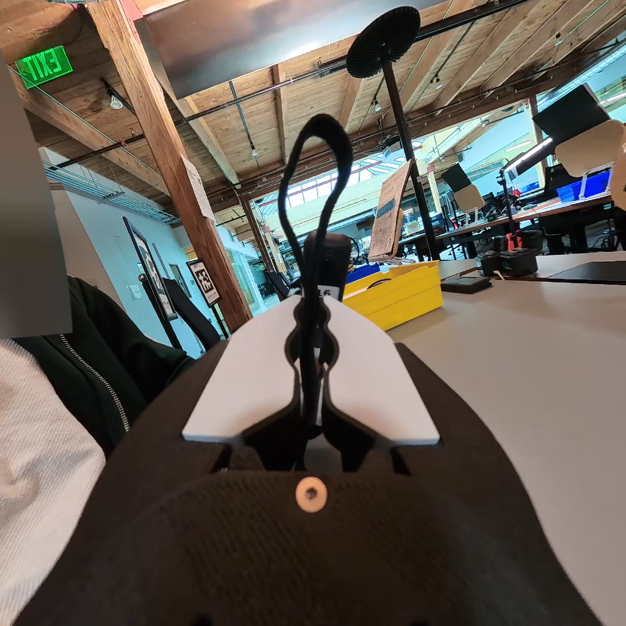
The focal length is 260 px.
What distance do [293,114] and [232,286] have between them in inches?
158.60

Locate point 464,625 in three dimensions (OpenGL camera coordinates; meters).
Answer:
(0.021, -0.044, -0.037)

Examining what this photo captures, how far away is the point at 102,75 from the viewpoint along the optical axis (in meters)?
2.623

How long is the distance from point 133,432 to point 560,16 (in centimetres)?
758.8

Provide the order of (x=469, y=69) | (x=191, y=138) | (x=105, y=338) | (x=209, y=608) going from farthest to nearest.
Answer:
(x=469, y=69) → (x=191, y=138) → (x=105, y=338) → (x=209, y=608)

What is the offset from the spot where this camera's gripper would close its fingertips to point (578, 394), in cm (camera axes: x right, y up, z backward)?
(23.8, -8.0, -8.9)

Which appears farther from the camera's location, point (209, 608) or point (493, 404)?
point (493, 404)

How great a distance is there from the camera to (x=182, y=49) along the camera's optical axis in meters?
1.860

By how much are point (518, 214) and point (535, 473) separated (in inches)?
103.08

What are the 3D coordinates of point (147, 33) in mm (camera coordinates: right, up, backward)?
(-1169, 1971, -1852)

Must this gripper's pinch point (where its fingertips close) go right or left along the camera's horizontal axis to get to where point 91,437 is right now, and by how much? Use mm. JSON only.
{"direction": "left", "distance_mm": 209}

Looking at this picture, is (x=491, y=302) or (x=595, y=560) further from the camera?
(x=491, y=302)

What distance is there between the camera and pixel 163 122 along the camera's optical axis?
1.716 metres

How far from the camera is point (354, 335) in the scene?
0.327 ft

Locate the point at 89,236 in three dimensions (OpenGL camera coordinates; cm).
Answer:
(-291.5, 99.6, -342.1)

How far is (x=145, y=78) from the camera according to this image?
1.672 m

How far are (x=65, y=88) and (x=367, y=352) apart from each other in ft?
13.794

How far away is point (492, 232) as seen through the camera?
7.639ft

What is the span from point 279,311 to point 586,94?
6.899ft

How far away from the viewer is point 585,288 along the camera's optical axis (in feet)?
1.411

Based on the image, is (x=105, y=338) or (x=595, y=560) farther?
(x=105, y=338)

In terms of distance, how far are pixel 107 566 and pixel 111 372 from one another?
336 mm

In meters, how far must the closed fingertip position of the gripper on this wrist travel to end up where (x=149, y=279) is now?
0.783

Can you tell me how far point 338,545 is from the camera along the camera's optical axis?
0.044m

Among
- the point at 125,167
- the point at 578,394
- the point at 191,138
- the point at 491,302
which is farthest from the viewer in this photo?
the point at 191,138

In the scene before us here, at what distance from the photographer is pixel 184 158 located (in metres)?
1.834

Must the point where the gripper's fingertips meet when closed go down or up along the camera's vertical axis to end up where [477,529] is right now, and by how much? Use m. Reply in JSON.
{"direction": "down", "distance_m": 0.045}
